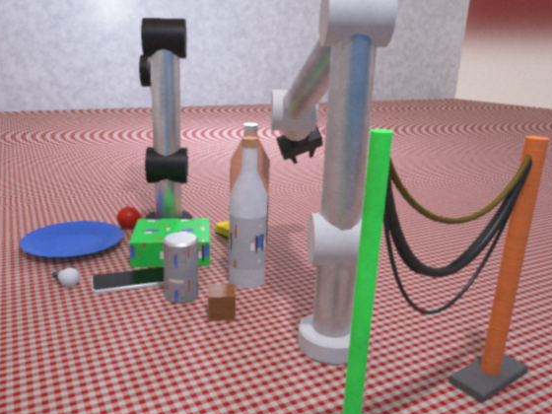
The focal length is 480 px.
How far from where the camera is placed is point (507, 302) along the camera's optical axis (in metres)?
0.683

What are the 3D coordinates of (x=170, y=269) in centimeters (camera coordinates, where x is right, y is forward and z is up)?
(-19.8, 87.2, -11.7)

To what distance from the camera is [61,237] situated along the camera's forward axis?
1.166 m

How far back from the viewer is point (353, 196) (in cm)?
68.7

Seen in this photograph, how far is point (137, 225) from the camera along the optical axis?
111.8 centimetres

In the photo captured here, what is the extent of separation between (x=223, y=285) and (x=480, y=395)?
43.8cm

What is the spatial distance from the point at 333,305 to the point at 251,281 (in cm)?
26.7

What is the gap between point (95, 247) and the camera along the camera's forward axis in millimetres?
1112

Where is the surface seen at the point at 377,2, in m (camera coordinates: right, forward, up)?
(0.127, 0.612, 0.260)

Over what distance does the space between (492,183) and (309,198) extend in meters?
0.771

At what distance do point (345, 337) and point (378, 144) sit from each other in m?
0.412

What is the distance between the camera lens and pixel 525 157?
62.6cm

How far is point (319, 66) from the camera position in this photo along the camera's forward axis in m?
0.733

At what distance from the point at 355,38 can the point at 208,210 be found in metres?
0.890

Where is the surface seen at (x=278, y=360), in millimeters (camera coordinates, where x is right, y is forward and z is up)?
(3, 745, -239)

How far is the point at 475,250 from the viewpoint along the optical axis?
60.2cm

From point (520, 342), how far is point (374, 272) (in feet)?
1.660

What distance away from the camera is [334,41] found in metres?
0.639
